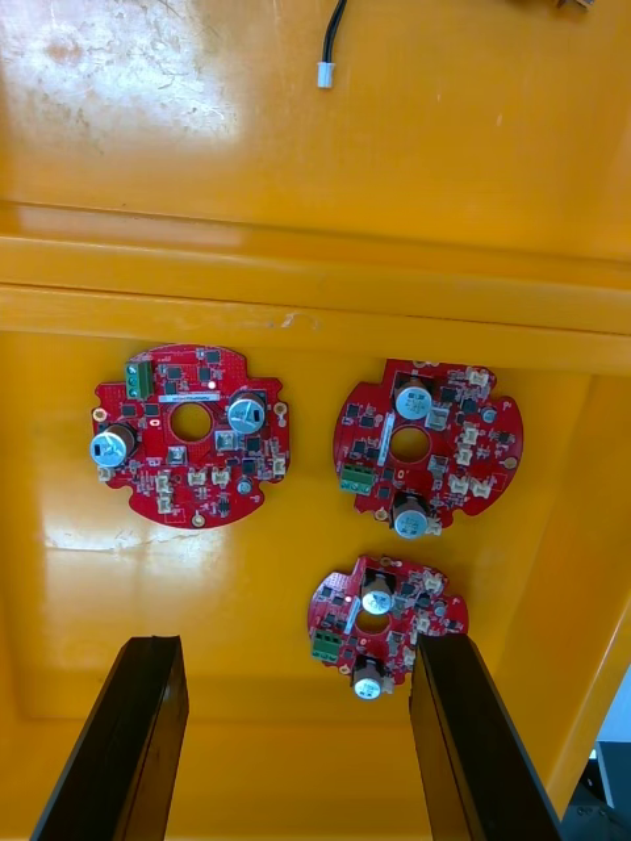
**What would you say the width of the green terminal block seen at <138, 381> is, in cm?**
Approx. 1.1 centimeters.

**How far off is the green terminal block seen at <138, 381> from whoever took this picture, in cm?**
Approx. 23.0 centimeters.

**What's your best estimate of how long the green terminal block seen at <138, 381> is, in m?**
Approx. 0.016 meters.

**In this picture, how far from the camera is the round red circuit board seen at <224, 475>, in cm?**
Approx. 24.8 centimeters.

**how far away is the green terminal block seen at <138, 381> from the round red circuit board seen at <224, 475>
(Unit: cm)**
Approx. 5.9 centimeters.

